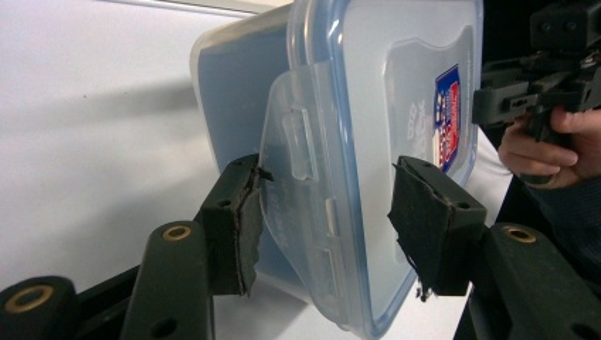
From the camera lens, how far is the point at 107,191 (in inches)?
5.11

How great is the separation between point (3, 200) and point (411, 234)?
0.457 feet

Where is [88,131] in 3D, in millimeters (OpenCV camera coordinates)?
(-96, -18, 138)

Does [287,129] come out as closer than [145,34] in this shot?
Yes

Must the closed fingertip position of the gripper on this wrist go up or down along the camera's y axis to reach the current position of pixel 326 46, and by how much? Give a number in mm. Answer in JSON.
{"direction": "up", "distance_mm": 35}

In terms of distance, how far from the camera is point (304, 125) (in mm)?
91

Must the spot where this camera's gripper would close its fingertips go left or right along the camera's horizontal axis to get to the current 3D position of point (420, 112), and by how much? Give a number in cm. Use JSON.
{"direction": "right", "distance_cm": 5.0}

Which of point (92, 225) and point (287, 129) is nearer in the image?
point (287, 129)

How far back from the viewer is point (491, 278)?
65 millimetres

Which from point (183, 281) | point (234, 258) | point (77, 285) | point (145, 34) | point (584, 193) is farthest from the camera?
point (584, 193)

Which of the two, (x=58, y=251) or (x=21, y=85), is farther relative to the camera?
(x=21, y=85)

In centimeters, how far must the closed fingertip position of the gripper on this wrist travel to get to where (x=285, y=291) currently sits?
7.3

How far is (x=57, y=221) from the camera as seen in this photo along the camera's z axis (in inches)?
4.52

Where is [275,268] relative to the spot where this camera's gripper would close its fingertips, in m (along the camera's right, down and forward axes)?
(-0.021, 0.042, 0.025)

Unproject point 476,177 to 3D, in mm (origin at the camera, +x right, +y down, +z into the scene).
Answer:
(227, 10, 394)

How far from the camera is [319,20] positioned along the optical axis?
0.08 meters

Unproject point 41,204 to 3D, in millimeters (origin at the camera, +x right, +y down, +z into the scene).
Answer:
(-97, 13, 114)

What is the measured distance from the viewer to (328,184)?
9.4 centimetres

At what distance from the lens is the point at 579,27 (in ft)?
0.75

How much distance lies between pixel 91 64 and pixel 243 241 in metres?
0.14

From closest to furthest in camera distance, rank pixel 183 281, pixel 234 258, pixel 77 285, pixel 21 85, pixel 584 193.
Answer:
1. pixel 183 281
2. pixel 234 258
3. pixel 77 285
4. pixel 21 85
5. pixel 584 193

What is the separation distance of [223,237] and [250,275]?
0.055 feet

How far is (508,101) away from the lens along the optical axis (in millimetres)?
204

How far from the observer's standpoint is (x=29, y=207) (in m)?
0.11

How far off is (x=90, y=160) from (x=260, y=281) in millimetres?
94

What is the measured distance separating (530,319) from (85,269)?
13.3 cm

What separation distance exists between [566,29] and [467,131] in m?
0.12
